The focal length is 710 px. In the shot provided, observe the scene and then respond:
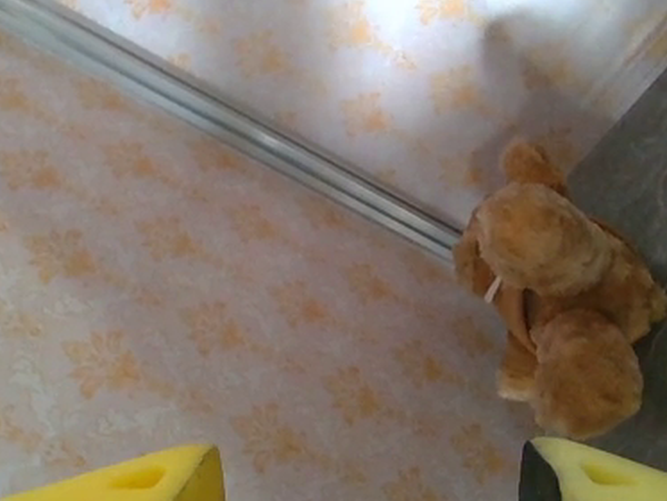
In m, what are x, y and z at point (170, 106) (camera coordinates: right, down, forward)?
(-0.164, -0.146, 0.710)

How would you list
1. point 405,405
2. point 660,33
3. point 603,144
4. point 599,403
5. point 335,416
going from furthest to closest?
point 603,144 → point 660,33 → point 405,405 → point 335,416 → point 599,403

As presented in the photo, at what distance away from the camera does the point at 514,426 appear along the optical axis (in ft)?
2.119

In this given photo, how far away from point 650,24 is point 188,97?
0.451 meters

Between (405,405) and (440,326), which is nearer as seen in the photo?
(405,405)

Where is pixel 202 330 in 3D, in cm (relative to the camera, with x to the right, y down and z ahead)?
(-9.9, 6.0, 53.9)

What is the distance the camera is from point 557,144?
72.2 cm

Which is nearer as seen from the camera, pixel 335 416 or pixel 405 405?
pixel 335 416

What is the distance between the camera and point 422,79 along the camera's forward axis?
0.697 meters

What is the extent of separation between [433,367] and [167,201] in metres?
0.282

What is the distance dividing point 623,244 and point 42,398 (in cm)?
40.6

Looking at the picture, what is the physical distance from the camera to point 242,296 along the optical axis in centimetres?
58.6

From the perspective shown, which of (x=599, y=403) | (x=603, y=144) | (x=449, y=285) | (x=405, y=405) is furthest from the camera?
(x=449, y=285)

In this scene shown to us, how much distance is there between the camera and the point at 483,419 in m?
0.630

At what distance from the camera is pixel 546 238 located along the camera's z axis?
1.362 feet

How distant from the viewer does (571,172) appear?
736mm

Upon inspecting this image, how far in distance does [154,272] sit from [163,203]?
0.278 ft

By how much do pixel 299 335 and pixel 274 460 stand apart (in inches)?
4.83

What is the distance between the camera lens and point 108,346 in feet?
1.598

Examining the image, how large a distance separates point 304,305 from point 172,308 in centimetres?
12.5

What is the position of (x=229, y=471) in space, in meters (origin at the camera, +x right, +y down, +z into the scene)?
(-0.067, 0.144, 0.468)

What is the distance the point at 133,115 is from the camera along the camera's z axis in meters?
0.683

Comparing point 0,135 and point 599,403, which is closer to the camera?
point 599,403
